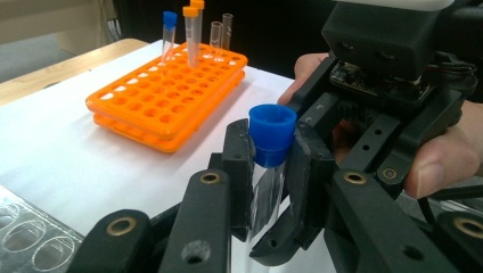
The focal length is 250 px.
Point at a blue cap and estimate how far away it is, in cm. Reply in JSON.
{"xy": [272, 116], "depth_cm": 9.9}
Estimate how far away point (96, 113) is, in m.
0.29
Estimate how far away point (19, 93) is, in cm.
39.4
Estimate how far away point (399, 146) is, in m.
0.11
